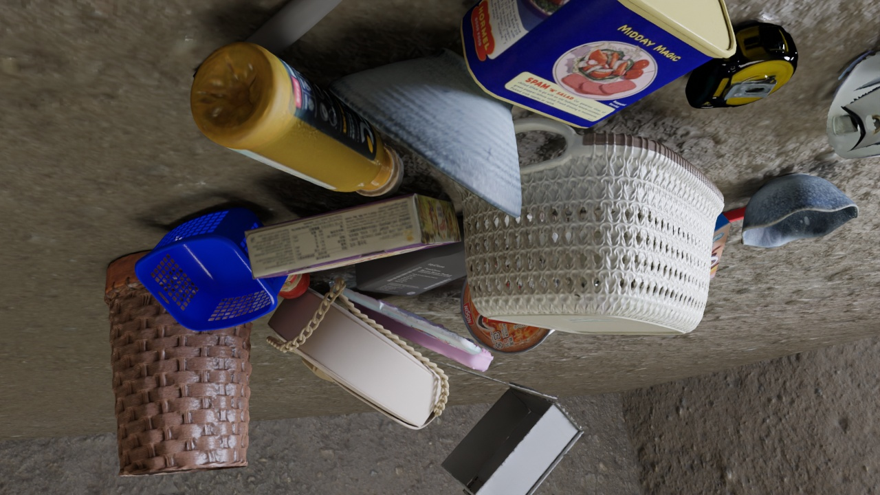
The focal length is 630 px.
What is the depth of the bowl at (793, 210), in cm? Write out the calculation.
Opposite edges: (742, 230), (856, 204)
True span ≈ 12.0 cm
Span in the image = √((856 − 742)² + (230 − 204)²) = 117 px
Distance = focal length × true span / span in the image = 630 × 12.0 / 117 = 64.6 cm
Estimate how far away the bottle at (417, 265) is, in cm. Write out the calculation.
Opposite edges: (356, 285), (465, 262)
True span ≈ 11.6 cm
Span in the image = √((465 − 356)² + (285 − 262)²) = 111 px
Distance = focal length × true span / span in the image = 630 × 11.6 / 111 = 65.8 cm
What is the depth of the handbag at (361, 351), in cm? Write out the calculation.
Opposite edges: (281, 304), (445, 408)
True span ≈ 23.4 cm
Span in the image = √((445 − 281)² + (408 − 304)²) = 194 px
Distance = focal length × true span / span in the image = 630 × 23.4 / 194 = 76.0 cm
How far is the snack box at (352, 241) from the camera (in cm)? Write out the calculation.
Opposite edges: (249, 258), (454, 214)
True span ≈ 18.1 cm
Span in the image = √((454 − 249)² + (258 − 214)²) = 210 px
Distance = focal length × true span / span in the image = 630 × 18.1 / 210 = 54.3 cm
